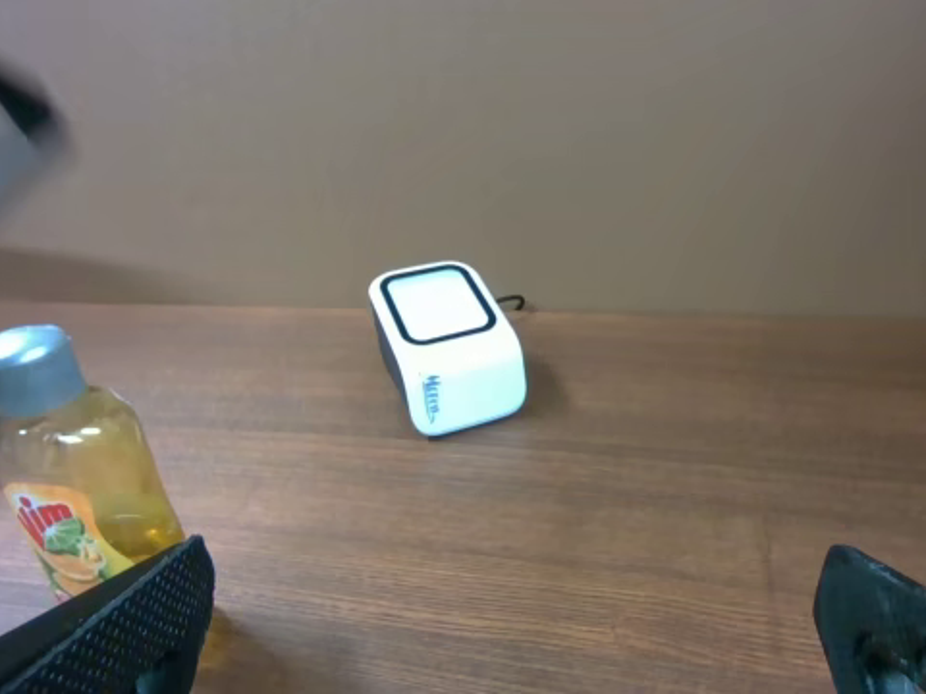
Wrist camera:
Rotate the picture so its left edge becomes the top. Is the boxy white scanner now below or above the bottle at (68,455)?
Below.

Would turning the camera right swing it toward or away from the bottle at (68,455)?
Away from.

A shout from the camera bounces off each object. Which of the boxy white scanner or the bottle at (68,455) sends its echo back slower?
The boxy white scanner.

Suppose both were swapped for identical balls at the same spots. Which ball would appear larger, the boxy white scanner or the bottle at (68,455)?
The bottle.

